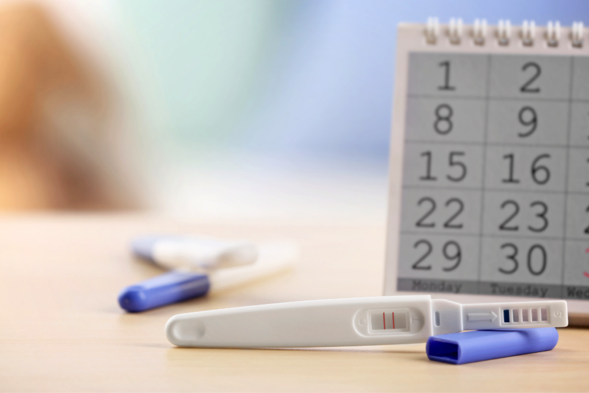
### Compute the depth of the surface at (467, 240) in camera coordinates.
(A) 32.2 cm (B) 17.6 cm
(A) 32.2 cm

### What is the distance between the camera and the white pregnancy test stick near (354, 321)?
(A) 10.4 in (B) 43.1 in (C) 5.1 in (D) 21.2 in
(A) 10.4 in

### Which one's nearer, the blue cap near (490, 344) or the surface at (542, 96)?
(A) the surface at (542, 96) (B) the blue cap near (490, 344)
(B) the blue cap near (490, 344)

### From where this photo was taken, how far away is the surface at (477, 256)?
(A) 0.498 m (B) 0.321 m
(B) 0.321 m

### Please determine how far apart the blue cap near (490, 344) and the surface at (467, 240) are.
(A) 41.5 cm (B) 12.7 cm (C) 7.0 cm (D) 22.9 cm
(C) 7.0 cm

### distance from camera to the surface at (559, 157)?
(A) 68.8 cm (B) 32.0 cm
(B) 32.0 cm

